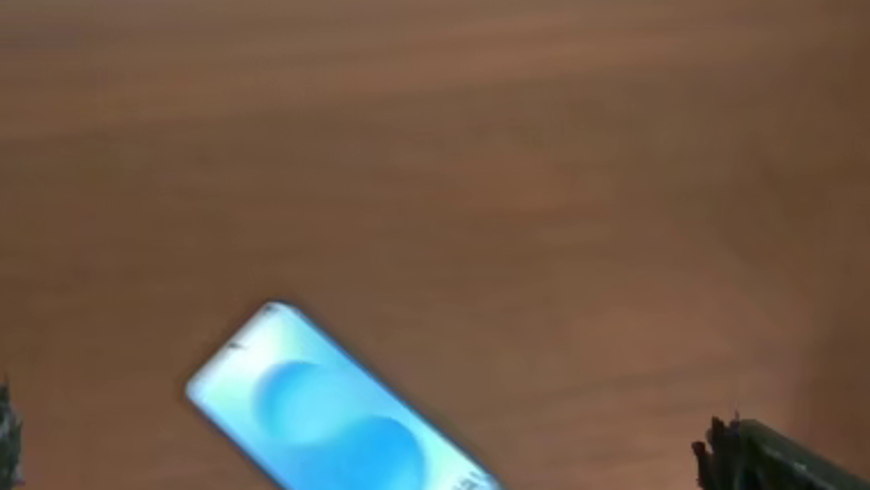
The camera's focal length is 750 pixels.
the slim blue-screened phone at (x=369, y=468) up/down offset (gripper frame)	22.4 cm down
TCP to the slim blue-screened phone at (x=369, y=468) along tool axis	21.0 cm
